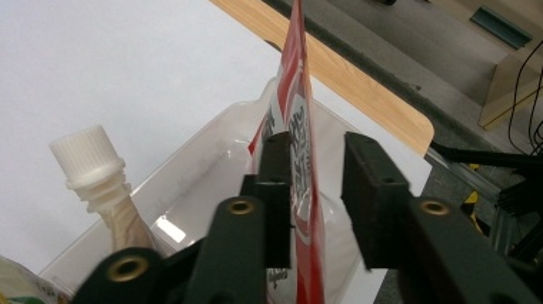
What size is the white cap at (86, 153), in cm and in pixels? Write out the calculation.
Actual size ≈ 1.7 cm
Endpoints: (77, 133), (98, 180)
Apparent size = √((98 − 77)² + (180 − 133)²) = 51 px
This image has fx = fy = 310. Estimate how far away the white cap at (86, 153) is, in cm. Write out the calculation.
Depth = focal length × actual size / apparent size = 310 × 1.7 / 51 = 10.3 cm
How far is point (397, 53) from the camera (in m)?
1.50
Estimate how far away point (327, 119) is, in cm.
25.4
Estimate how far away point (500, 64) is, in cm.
163.3
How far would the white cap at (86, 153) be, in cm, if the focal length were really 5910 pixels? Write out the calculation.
Depth = focal length × actual size / apparent size = 5910 × 1.7 / 51 = 197.0 cm
